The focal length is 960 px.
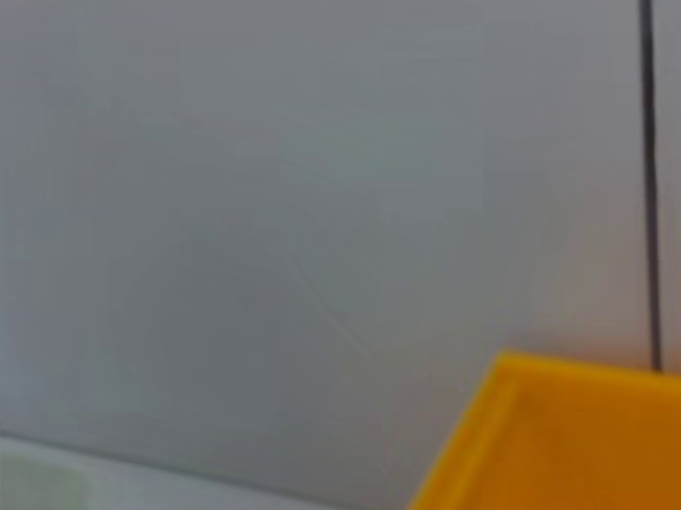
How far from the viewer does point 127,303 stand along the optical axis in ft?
1.492

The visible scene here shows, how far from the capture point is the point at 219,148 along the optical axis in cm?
37.9

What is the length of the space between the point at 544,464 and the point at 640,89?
15.0 centimetres

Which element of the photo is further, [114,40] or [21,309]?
[21,309]

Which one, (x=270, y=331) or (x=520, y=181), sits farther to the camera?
(x=270, y=331)

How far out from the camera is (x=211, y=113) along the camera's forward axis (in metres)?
0.371

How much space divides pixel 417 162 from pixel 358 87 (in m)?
0.034

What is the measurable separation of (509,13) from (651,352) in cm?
13.7

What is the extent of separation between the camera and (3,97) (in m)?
0.418

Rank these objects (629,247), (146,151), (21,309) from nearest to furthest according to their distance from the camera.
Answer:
(629,247)
(146,151)
(21,309)

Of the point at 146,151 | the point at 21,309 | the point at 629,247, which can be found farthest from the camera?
the point at 21,309

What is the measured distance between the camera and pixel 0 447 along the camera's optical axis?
22.29 inches

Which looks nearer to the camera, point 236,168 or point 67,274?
point 236,168

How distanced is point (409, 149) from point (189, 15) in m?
0.092

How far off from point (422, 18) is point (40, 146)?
191mm

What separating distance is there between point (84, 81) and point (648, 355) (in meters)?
0.244

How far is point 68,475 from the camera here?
456mm

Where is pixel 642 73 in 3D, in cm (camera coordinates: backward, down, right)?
(-30.0, -5.7, 9.5)

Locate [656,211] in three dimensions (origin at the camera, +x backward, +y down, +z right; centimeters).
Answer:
(-32.3, -1.5, 10.8)

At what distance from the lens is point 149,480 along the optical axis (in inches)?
20.25

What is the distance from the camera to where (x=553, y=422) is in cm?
35.7

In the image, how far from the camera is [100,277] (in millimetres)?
454

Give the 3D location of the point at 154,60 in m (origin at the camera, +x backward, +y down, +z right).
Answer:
(-0.370, -0.073, -0.070)
